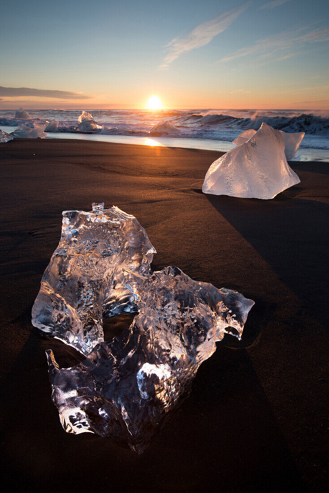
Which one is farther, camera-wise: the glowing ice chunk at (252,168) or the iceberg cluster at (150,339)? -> the glowing ice chunk
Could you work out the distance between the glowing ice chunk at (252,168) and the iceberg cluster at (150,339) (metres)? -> Around 2.4 meters.
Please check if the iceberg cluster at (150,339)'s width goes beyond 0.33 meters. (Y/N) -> Y.
